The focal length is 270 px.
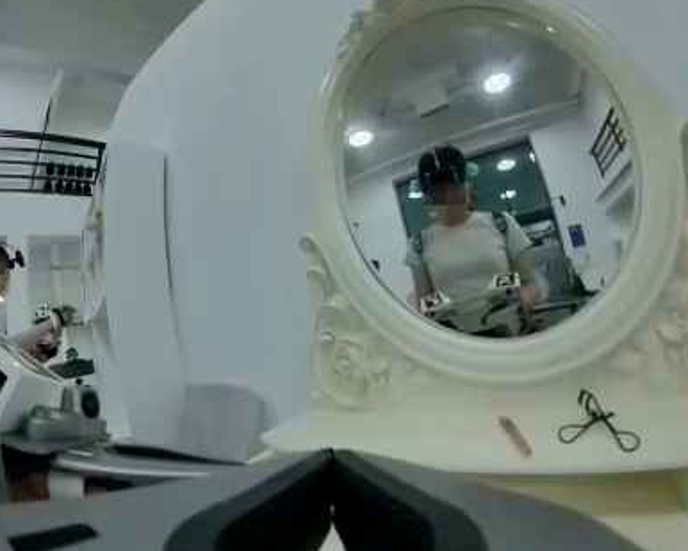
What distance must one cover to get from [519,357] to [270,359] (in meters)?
0.50

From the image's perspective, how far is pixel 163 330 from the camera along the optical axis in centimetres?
76.4

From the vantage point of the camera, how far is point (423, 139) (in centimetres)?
41.5

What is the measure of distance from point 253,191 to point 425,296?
0.47 meters

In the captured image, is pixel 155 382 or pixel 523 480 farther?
pixel 155 382

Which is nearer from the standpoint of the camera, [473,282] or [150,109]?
[473,282]

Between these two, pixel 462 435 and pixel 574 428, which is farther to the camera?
pixel 462 435

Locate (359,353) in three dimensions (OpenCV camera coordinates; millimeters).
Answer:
(24, 122, 405)

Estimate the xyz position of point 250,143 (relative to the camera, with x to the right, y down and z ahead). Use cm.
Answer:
(-23.1, -33.7, 63.8)

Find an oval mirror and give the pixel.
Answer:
(487, 182)

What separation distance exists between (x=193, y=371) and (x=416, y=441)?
0.79m

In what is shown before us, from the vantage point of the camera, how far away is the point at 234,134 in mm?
680

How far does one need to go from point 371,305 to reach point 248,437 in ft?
1.64

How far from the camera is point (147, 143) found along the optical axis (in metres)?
1.07

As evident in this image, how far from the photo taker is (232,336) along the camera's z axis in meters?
0.66

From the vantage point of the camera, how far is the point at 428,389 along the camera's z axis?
35.3cm

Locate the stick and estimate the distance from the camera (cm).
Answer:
(514, 435), 23.5 cm

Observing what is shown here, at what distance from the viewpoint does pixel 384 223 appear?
17.21 inches

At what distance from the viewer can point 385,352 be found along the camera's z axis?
1.292 feet
